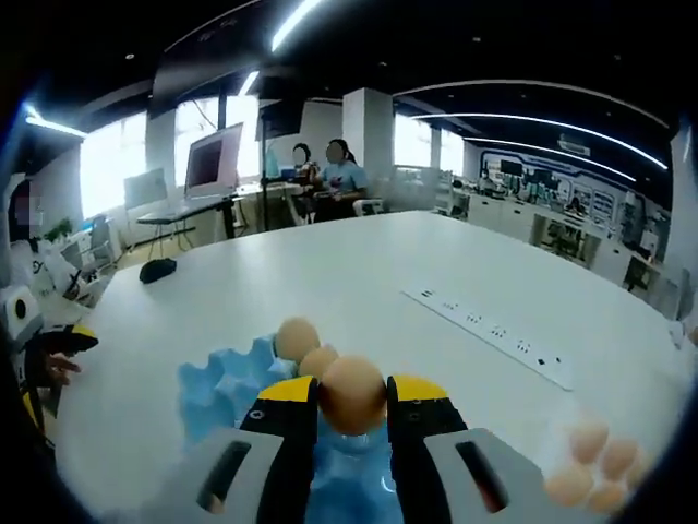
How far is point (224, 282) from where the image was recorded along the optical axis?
0.36 m

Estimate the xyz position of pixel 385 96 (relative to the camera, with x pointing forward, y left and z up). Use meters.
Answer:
(3.501, -0.643, 3.371)

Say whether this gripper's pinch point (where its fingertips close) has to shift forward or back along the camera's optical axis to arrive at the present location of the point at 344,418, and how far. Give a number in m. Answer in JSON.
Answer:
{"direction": "back", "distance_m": 0.028}

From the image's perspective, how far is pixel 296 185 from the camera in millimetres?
2098

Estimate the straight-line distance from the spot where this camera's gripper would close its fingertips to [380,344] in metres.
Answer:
0.12

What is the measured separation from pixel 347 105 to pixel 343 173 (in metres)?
2.83

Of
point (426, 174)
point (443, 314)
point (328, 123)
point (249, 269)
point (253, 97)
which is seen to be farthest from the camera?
point (328, 123)

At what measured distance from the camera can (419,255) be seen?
48.8 cm

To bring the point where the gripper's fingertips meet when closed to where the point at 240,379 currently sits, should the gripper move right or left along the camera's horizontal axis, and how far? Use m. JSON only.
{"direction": "left", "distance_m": 0.099}

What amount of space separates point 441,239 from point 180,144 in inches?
183.28

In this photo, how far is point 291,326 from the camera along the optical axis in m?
0.19

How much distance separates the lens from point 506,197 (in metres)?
2.22

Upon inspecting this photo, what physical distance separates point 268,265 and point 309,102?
489.3cm

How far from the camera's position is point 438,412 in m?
0.07

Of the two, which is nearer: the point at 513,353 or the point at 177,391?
the point at 177,391

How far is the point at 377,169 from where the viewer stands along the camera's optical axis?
4.11 metres

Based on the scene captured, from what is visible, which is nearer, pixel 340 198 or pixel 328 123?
pixel 340 198

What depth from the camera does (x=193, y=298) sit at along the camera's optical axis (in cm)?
30.9

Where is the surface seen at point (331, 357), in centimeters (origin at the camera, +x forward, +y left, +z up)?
(15.6, 1.5, -6.2)

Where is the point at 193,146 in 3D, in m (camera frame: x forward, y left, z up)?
(0.654, 0.631, 0.491)

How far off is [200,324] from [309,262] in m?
0.24

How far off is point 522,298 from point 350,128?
4.45 meters

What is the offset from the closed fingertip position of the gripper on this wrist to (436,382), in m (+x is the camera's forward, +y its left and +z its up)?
(0.065, -0.070, -0.053)

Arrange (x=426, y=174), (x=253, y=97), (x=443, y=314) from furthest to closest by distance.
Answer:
(x=253, y=97) → (x=426, y=174) → (x=443, y=314)

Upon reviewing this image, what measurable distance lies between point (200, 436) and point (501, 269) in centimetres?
55.8

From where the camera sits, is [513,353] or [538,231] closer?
[513,353]

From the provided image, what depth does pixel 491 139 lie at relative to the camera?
467.1 centimetres
